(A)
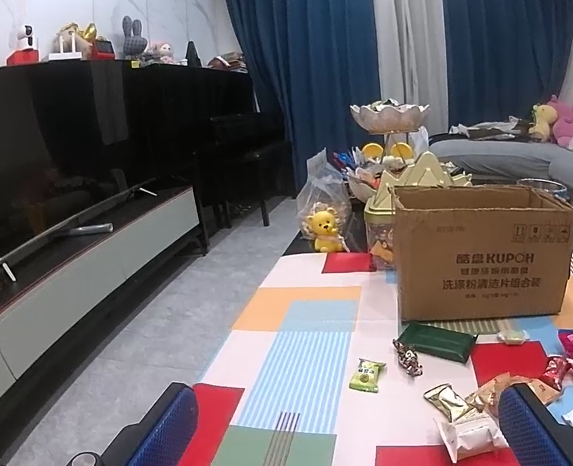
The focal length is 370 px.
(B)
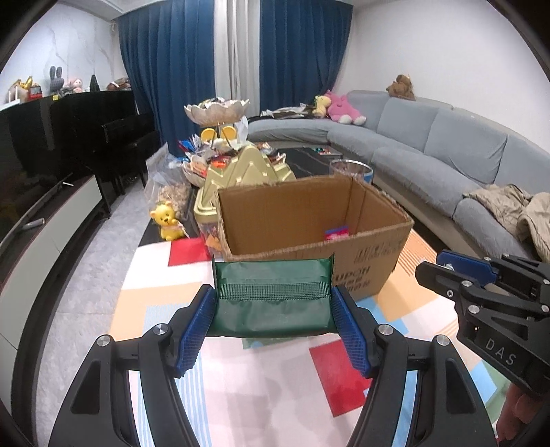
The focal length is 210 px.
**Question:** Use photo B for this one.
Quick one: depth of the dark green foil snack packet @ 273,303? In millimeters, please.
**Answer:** I'd estimate 112 millimetres.

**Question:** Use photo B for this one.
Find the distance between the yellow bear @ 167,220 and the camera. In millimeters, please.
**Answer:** The depth is 423 millimetres.

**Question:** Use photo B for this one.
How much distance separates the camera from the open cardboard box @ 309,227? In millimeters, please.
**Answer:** Somewhere near 376 millimetres.

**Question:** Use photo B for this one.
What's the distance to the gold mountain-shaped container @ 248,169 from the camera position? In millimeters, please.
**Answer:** 342 millimetres from the camera.

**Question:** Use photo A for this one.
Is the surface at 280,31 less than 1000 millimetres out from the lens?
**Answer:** no

